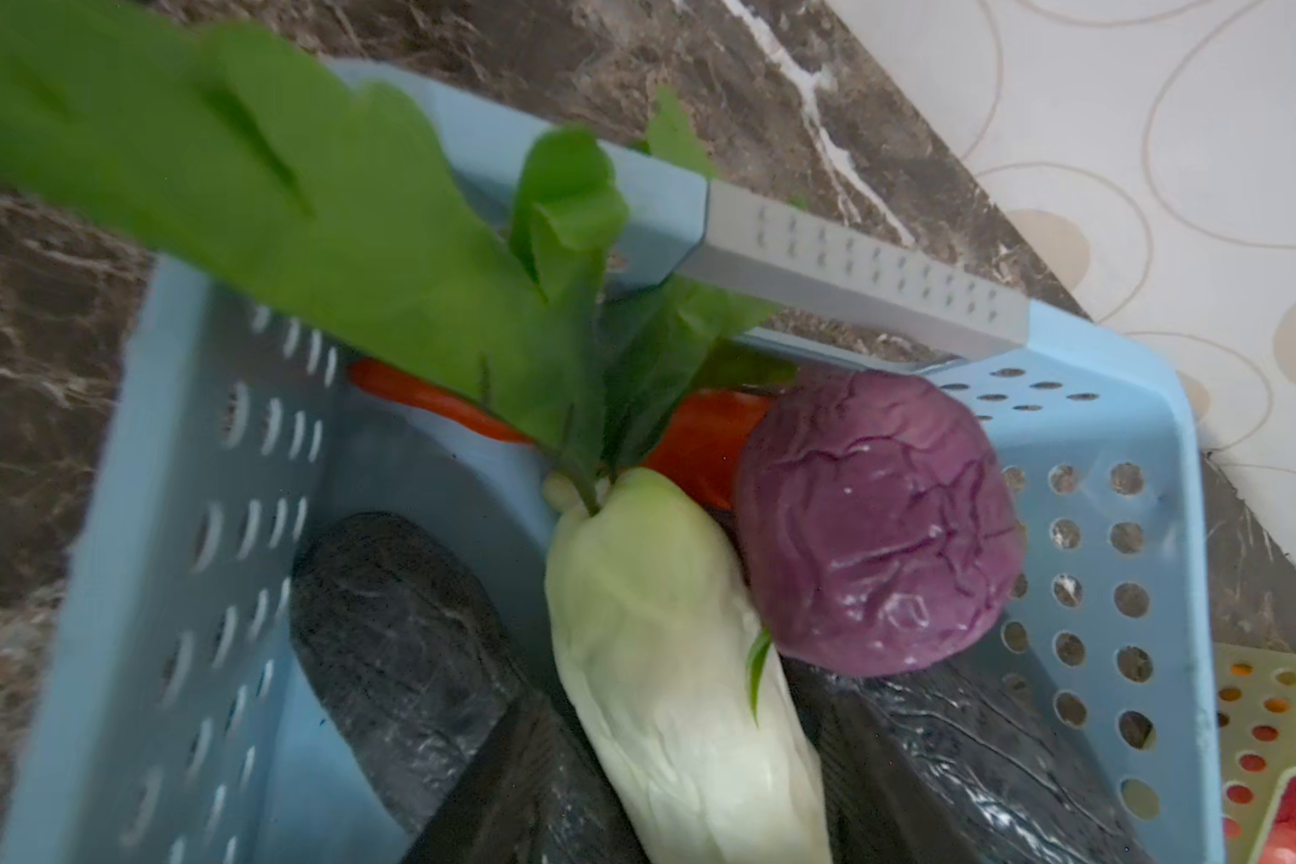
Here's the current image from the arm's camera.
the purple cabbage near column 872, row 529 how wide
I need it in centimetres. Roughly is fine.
5
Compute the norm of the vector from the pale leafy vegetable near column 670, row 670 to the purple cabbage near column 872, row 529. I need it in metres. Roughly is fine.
0.04
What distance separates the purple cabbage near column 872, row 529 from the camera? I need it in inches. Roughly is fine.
4
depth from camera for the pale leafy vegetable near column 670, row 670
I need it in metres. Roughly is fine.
0.10
